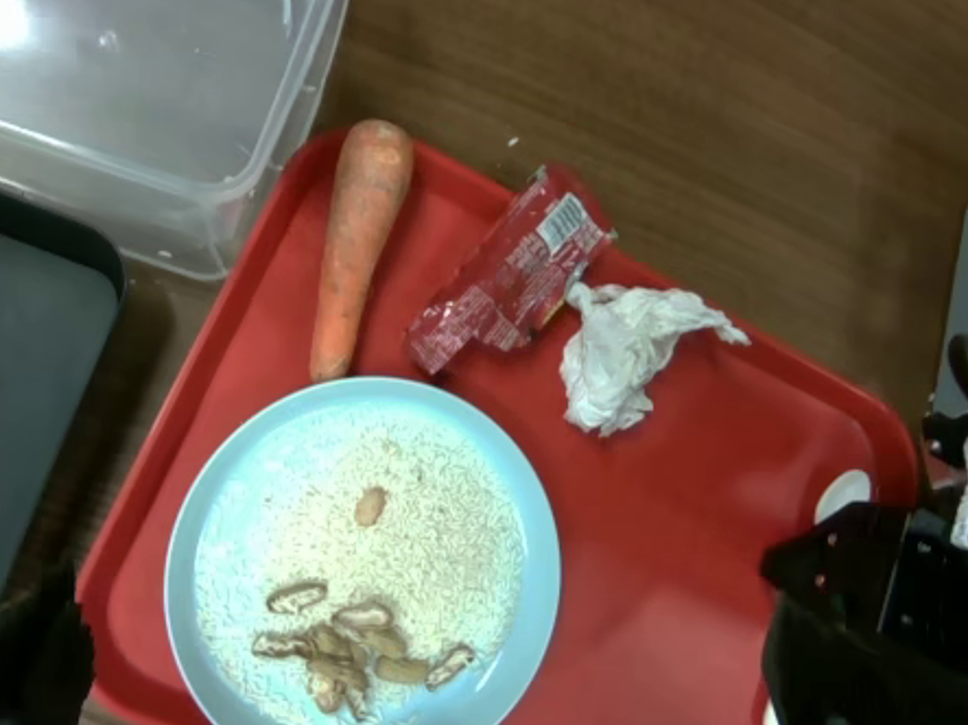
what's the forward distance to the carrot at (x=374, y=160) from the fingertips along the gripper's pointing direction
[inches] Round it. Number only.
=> 11
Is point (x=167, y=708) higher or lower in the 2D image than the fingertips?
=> lower
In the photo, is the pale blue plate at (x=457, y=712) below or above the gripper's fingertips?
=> below
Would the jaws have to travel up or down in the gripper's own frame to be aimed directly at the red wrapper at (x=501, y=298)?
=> down
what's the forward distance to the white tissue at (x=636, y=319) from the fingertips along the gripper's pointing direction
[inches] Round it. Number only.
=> 11
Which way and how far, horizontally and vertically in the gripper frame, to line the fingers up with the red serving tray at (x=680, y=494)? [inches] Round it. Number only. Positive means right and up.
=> [6, -6]
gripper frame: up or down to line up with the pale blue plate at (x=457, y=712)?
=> down
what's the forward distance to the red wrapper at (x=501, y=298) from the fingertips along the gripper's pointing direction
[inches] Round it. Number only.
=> 10
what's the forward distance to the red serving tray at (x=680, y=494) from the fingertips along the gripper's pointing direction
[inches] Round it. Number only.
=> 10
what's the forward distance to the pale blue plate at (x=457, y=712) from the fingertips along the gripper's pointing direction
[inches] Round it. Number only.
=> 6
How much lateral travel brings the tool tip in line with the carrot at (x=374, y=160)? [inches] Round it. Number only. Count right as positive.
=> -1
